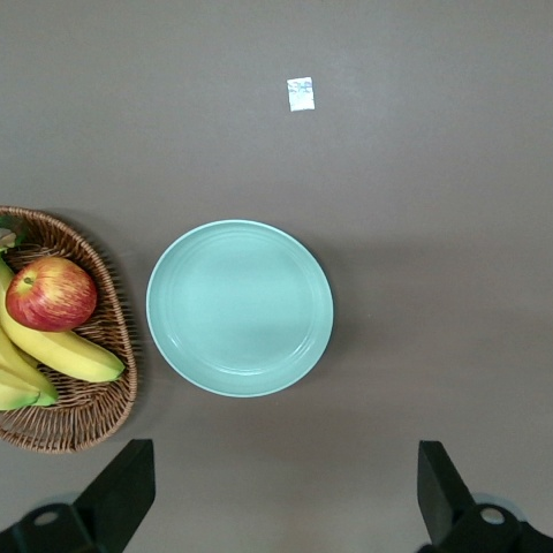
Sideways adjustment for the wicker basket at (88, 398)?
A. left: 257 mm
B. right: 257 mm

A.

Would you say the apple at (51, 293) is left or right of the gripper?
A. right
B. left

B.

How far should I advance the hand so its fingertips are level with the wicker basket at (88, 398)?
A. 347 mm
B. 680 mm

A.

How far in front of the end effector tip, along its axis, is the apple at (51, 293)?
A. 179 mm
B. 258 mm
C. 124 mm
D. 373 mm

B.

